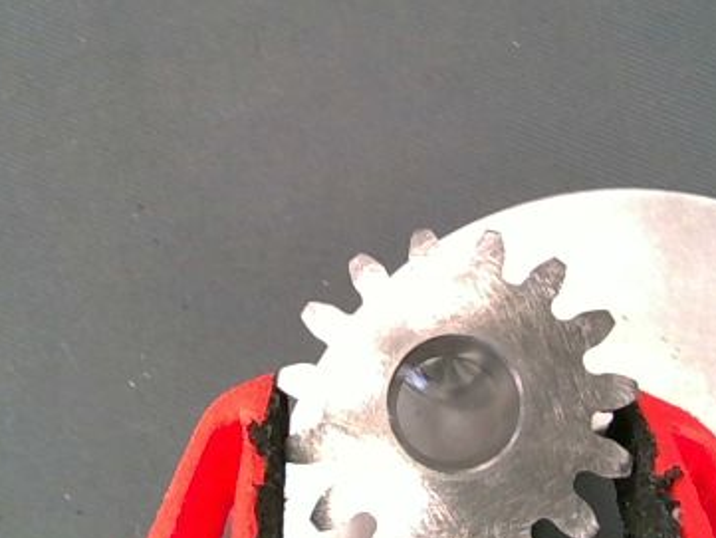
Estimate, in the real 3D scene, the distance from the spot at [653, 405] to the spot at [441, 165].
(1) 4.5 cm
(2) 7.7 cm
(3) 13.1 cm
(2)
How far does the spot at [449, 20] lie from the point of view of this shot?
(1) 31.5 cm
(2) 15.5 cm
(2)
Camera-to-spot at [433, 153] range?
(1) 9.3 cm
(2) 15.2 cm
(2)
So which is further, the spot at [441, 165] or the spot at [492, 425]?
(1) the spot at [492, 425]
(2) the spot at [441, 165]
(2)
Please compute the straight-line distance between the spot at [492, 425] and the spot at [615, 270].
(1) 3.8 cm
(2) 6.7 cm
(2)
